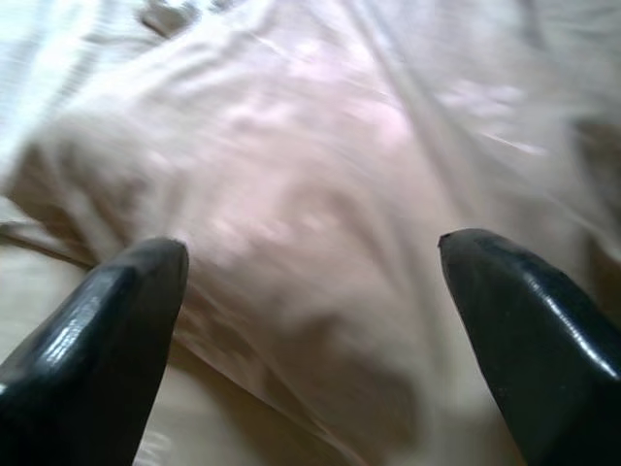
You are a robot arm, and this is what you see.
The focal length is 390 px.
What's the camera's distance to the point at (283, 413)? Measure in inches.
9.0 inches.
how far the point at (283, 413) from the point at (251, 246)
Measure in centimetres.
11.9 centimetres.
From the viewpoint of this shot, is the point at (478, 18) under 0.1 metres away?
No.
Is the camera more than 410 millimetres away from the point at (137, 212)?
No.
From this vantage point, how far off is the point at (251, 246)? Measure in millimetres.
164 millimetres.
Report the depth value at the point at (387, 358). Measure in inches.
5.4 inches.
